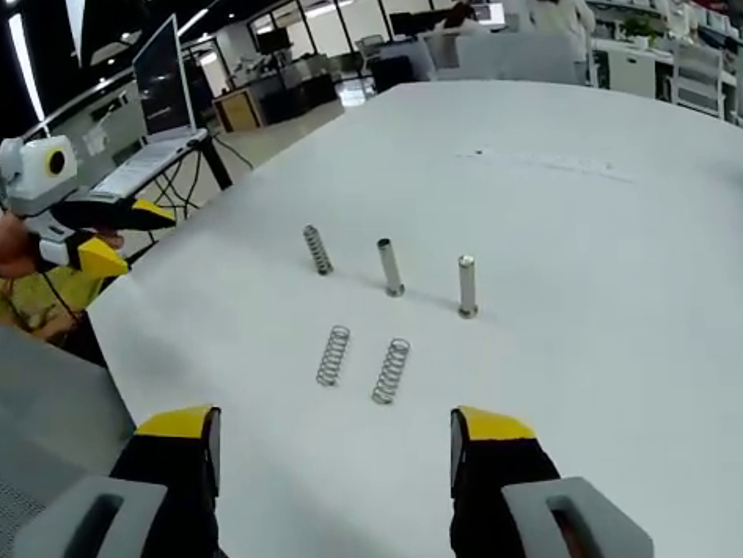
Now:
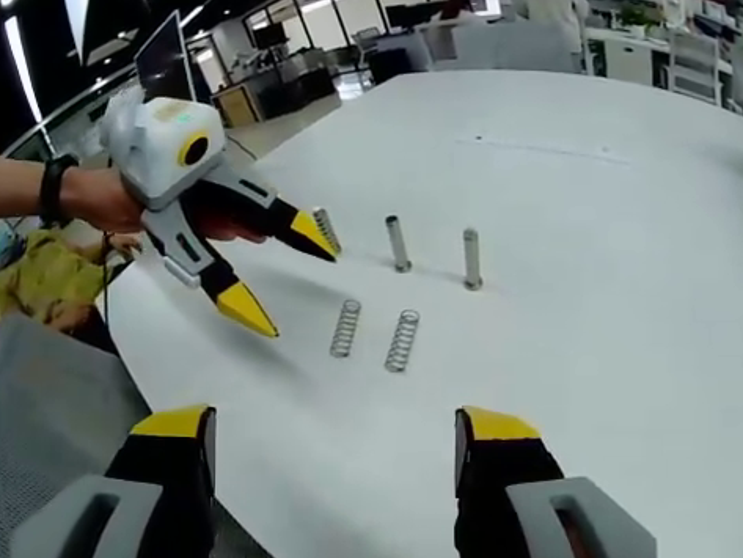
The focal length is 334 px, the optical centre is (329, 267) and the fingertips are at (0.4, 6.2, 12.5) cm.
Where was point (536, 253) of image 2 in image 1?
[534, 279]
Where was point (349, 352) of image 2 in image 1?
[336, 381]
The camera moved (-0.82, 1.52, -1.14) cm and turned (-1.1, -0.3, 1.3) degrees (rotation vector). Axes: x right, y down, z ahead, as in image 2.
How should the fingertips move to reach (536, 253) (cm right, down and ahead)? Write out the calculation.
Same point in image 1: (534, 279)
Lens distortion: too large to triangulate
Estimated depth ≈ 27.5 cm
Right of the camera ≈ 19.7 cm
Down from the camera ≈ -1.3 cm
Offset = (right, down, depth) − fingertips = (19.7, -1.3, 27.5) − (0.4, 6.2, 12.5) = (19.3, -7.5, 15.0) cm
Would closing now pinch that exact spot? no
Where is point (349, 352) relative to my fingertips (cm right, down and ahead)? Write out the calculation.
Same point in image 1: (336, 381)
Lens distortion: too large to triangulate
Estimated depth ≈ 27.0 cm
Right of the camera ≈ 1.6 cm
Down from the camera ≈ 7.1 cm
Offset = (right, down, depth) − fingertips = (1.6, 7.1, 27.0) − (0.4, 6.2, 12.5) = (1.2, 0.9, 14.5) cm
Would closing now pinch that exact spot? no
